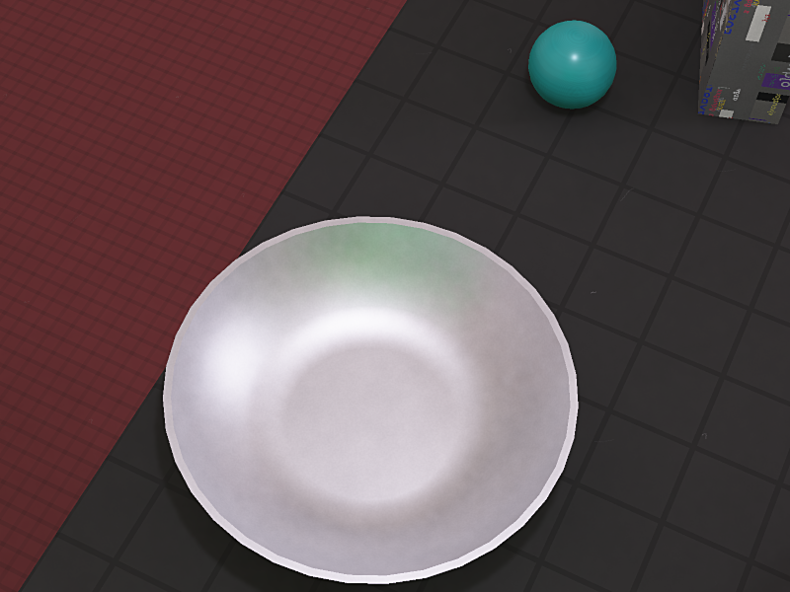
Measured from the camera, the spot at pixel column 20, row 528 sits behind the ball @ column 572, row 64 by 788mm.
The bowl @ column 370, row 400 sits 576mm from the camera.
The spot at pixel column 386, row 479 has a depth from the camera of 558mm.
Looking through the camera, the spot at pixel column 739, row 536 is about 553mm away.
